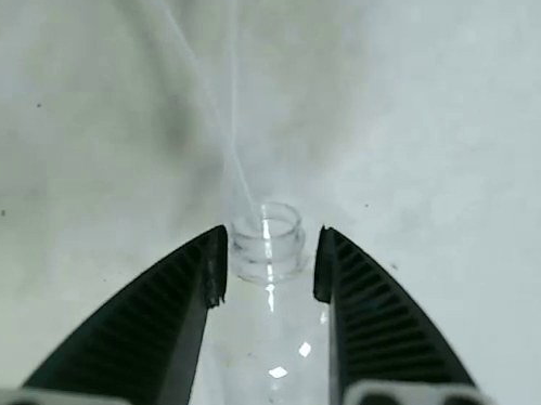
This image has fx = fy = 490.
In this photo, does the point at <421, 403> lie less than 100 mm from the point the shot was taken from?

yes

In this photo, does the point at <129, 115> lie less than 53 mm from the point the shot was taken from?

no

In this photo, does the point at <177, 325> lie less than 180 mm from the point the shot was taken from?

yes

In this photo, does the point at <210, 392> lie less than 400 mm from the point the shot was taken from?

yes

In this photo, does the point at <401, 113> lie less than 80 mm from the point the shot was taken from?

no

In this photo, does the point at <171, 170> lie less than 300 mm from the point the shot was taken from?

yes

